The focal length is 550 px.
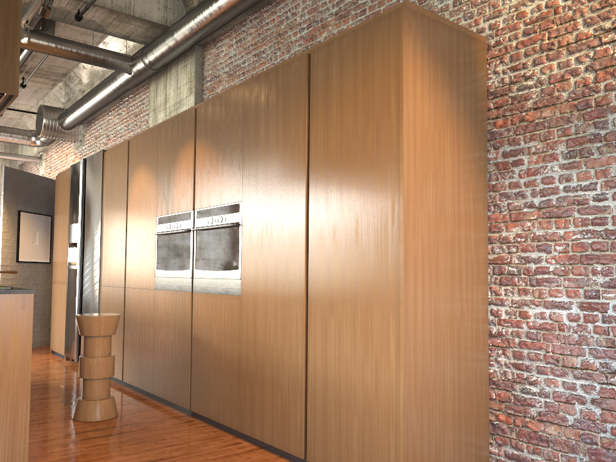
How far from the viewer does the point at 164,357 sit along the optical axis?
5.71 metres

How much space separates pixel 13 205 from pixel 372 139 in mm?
8037

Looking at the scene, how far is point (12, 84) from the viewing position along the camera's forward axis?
3.57 m

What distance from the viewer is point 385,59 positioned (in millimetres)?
3465

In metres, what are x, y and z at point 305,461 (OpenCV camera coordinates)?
(-0.02, 1.65, 3.93)

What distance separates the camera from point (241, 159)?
473 cm

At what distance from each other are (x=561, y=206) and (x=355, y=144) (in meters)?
1.34

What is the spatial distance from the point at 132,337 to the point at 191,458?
2.67 m

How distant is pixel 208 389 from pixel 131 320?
194cm

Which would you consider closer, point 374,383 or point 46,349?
point 374,383

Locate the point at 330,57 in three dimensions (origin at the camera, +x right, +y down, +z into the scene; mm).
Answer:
(158, -1202, 3877)

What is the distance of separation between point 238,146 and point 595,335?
3056 mm

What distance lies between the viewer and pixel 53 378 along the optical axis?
7073 mm

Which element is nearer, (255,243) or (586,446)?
(586,446)

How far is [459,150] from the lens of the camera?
3651 mm

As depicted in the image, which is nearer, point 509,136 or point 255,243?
point 509,136

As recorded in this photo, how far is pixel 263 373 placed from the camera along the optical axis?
4.30m

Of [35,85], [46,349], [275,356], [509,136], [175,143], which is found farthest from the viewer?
[35,85]

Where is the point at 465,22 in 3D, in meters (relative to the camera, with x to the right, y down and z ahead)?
(1.16, -1.53, 4.13)

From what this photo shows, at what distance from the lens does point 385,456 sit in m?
3.27

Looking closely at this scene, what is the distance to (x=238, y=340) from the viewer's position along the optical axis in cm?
461

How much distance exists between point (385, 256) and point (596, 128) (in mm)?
1462

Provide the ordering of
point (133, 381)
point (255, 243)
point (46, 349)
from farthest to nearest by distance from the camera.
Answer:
point (46, 349) > point (133, 381) > point (255, 243)
